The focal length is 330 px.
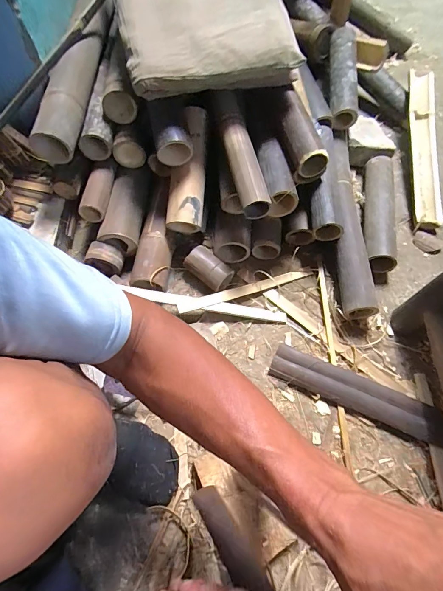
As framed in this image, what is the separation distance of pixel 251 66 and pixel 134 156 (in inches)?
11.23

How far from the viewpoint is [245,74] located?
0.556 metres

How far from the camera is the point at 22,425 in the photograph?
15.6 cm

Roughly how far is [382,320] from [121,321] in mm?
576

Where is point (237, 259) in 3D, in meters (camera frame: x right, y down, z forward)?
(0.034, -0.077, 0.713)

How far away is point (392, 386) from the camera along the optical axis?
0.613m

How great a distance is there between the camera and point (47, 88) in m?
0.586

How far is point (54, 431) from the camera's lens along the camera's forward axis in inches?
6.45

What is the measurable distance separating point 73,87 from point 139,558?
0.794 metres

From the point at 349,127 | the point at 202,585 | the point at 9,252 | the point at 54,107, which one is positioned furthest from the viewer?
the point at 349,127

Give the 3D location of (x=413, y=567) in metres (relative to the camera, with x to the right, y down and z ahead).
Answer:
(0.104, 0.147, 0.180)

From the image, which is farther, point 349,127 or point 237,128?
point 349,127

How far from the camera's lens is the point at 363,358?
63.2 cm

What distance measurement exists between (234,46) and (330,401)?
647mm

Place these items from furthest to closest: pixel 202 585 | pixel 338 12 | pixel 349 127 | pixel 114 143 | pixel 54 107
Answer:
pixel 338 12 > pixel 349 127 > pixel 114 143 > pixel 54 107 > pixel 202 585

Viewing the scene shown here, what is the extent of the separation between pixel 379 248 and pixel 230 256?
311 mm

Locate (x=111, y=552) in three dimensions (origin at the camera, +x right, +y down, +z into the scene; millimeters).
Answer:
(-166, 387, 502)

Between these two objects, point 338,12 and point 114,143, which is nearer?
point 114,143

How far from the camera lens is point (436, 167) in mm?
837

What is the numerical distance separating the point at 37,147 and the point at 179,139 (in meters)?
0.261

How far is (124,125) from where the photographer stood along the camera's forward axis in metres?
0.672

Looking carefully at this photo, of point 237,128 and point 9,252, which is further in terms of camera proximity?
point 237,128

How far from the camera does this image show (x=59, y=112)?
588 millimetres
